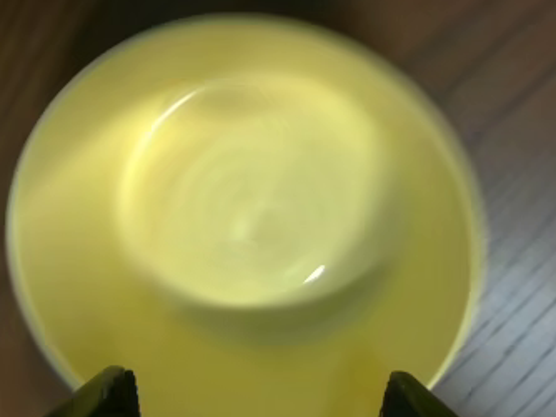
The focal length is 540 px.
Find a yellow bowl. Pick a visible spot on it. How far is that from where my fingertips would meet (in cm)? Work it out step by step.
Where the fingertips would meet: at (252, 415), depth ~ 9.5 cm
Yellow bowl: at (260, 374), depth ~ 17.4 cm
Forward = object depth - fingertip depth = 17.4 - 9.5 = 7.9 cm
Right of the fingertips ~ 0.3 cm
Down from the fingertips ~ 1.6 cm
Straight-line distance = sqrt(forward**2 + right**2 + down**2) = sqrt(7.9**2 + 0.3**2 + 1.6**2) = 8.1 cm
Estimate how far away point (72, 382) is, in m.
0.149
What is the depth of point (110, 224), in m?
0.173
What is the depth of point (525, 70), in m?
0.154
